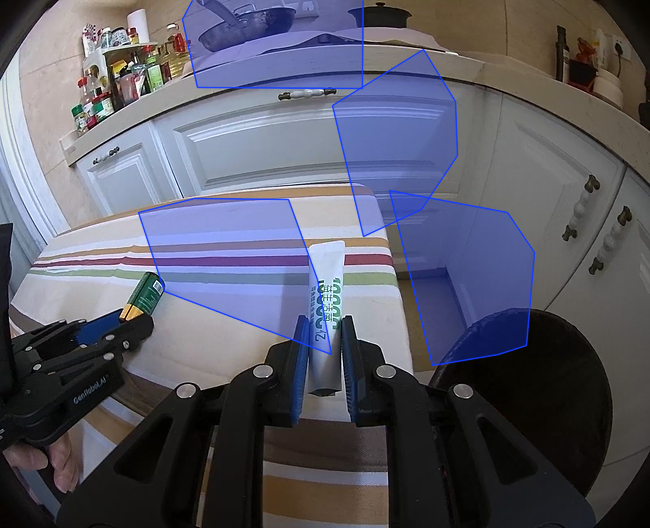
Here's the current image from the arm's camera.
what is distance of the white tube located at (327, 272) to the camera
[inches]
About 5.7 in.
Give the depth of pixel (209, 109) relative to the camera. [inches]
About 17.5 in.
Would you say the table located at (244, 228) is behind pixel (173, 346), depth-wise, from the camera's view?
Yes.
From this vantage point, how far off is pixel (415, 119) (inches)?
About 18.8 in.
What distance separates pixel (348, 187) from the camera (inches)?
About 11.0 in.
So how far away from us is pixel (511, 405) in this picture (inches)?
About 9.6 in.
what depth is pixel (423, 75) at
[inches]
About 15.6 in.
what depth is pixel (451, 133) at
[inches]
About 19.5 in.
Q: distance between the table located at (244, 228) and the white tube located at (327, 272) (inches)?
About 5.3 in.
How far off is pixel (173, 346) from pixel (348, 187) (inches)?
About 9.4 in.
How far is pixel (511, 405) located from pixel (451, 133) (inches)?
About 22.7 in.
